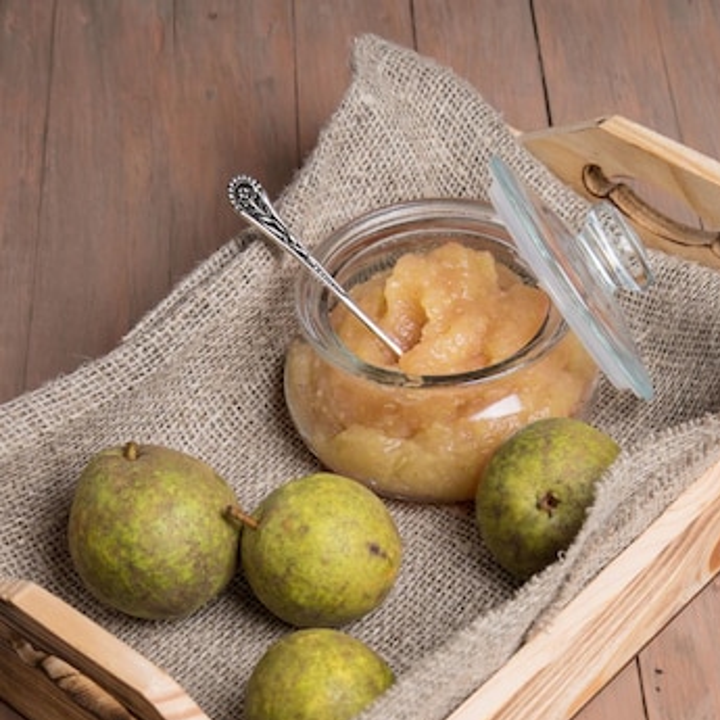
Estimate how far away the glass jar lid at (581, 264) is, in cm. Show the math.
Opposite edges: (490, 159), (651, 398)
Real size across the line of sight ≈ 10.5 cm
Apparent size = √((651 − 490)² + (398 − 159)²) = 288 px
Focal length ≈ 3140 px
Distance = focal length × real size / apparent size = 3140 × 10.5 / 288 = 114.5 cm
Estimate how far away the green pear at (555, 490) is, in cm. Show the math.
Opposite edges: (585, 422), (507, 575)
Real size across the line of sight ≈ 6.2 cm
Apparent size = √((585 − 507)² + (575 − 422)²) = 172 px
Distance = focal length × real size / apparent size = 3140 × 6.2 / 172 = 113.2 cm
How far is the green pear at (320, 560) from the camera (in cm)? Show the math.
Opposite edges: (239, 552), (402, 553)
Real size across the line of sight ≈ 5.8 cm
Apparent size = √((402 − 239)² + (553 − 552)²) = 163 px
Distance = focal length × real size / apparent size = 3140 × 5.8 / 163 = 111.7 cm
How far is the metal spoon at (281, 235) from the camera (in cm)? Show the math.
Opposite edges: (240, 176), (397, 358)
Real size across the line of sight ≈ 9.1 cm
Apparent size = √((397 − 240)² + (358 − 176)²) = 240 px
Distance = focal length × real size / apparent size = 3140 × 9.1 / 240 = 119.1 cm
